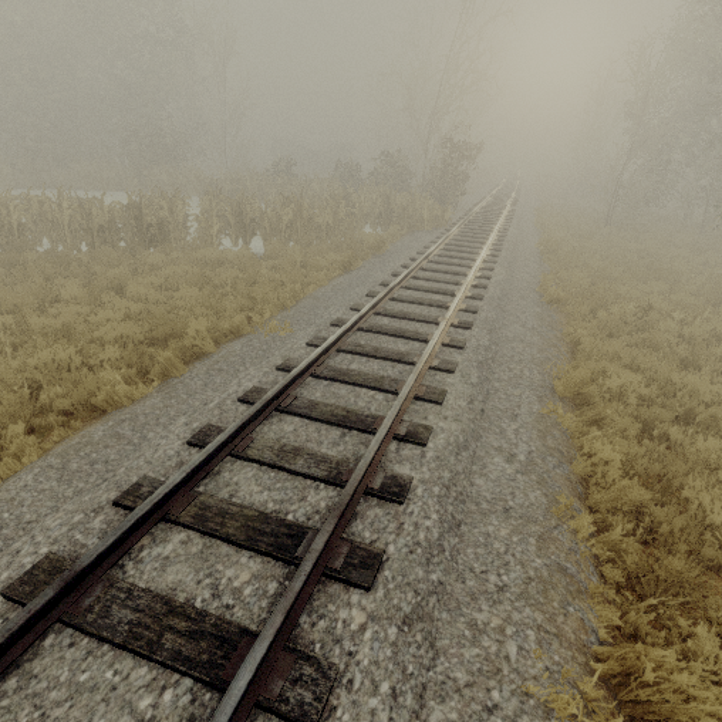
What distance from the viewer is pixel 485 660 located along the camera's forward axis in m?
3.14

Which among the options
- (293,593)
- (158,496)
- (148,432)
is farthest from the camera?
(148,432)

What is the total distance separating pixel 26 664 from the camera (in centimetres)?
281

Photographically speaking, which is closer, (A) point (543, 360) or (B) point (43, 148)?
(A) point (543, 360)

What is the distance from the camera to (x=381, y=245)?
15653 millimetres

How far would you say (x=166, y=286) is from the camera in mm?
11555

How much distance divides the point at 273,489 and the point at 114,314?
615 cm

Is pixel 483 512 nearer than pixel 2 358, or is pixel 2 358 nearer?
pixel 483 512

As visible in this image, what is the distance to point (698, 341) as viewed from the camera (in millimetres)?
9034

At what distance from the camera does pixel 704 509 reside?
472 centimetres

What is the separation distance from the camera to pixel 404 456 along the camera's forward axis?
503 cm

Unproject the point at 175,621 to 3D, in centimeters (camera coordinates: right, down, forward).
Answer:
(-129, 183, 307)

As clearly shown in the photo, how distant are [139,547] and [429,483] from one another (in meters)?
2.75

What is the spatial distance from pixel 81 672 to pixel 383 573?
2.14m

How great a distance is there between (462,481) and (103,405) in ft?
16.3

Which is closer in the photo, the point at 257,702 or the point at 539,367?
the point at 257,702

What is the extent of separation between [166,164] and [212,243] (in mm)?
21298

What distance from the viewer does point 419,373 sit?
6543 mm

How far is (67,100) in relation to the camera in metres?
29.9

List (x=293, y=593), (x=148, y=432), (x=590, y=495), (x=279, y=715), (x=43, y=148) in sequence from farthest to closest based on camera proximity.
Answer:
(x=43, y=148), (x=148, y=432), (x=590, y=495), (x=293, y=593), (x=279, y=715)

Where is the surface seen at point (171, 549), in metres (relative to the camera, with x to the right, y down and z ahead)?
(-1.58, 1.58, 3.70)

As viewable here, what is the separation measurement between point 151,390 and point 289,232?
10.9 metres

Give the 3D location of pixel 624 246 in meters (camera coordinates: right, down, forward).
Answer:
(10.72, -4.58, 18.78)
